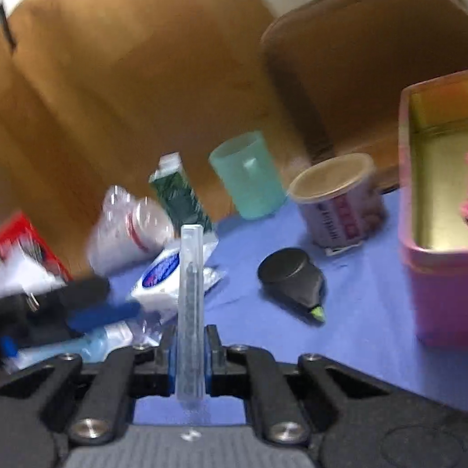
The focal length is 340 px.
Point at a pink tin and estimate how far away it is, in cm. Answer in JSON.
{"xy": [465, 289], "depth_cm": 11.7}
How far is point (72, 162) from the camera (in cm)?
59.0
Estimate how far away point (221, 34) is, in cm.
41.2
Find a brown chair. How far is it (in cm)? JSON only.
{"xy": [354, 56], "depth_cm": 35.5}
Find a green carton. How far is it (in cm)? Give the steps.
Pixel: (179, 195)
Opposite edges: (162, 205), (193, 191)
Apparent size = √((193 − 162)² + (205 − 191)²) = 34 px
Physical size ≈ 4.9 cm
Distance from the camera = focal length × physical size / apparent size = 340 × 4.9 / 34 = 49.0 cm
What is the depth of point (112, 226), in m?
0.562
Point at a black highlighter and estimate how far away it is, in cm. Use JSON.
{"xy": [295, 280], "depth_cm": 26.1}
